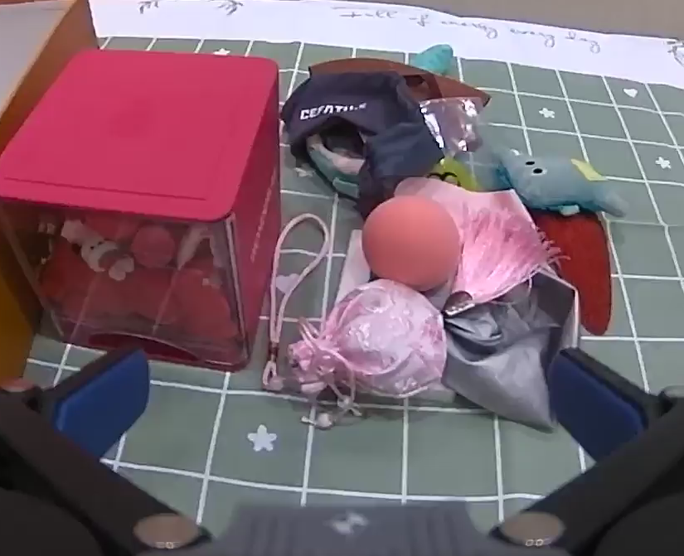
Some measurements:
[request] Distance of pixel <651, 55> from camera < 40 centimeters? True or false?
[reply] false
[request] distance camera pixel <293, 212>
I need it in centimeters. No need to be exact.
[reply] about 40 centimeters
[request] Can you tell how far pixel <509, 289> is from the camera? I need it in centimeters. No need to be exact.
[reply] about 32 centimeters
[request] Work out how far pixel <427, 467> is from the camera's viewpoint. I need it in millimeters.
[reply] about 297 millimeters
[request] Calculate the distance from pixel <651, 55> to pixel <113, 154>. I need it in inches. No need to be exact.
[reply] about 22 inches
